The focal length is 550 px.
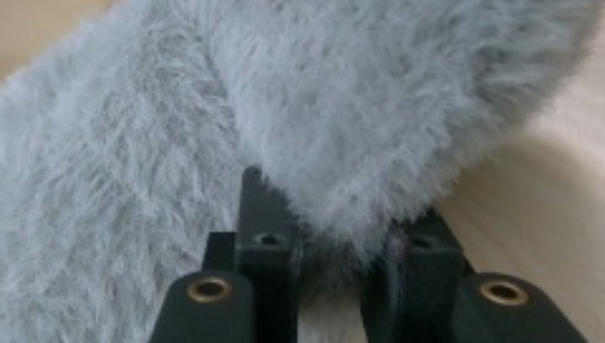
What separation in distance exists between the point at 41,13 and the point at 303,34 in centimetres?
21.6

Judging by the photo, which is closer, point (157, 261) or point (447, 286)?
point (447, 286)

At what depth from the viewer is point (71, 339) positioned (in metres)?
0.104

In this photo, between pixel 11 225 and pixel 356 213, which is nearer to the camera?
pixel 356 213

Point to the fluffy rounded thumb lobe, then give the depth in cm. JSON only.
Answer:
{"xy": [404, 49], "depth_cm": 8.7}

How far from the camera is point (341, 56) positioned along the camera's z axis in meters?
0.091

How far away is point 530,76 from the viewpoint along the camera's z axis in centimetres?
8.3

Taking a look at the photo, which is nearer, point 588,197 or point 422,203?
point 422,203

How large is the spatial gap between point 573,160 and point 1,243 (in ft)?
0.494

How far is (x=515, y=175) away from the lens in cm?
16.2

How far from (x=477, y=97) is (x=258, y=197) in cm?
3.8

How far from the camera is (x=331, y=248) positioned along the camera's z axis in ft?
0.296

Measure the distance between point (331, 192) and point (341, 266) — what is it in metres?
0.012

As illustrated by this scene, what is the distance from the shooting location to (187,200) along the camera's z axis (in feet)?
0.348

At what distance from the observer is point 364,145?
89mm

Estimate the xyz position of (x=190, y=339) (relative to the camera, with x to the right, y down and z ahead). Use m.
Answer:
(-0.013, 0.019, 0.062)

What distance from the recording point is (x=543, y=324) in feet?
0.217

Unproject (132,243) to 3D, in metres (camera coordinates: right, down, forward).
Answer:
(-0.034, 0.014, 0.108)
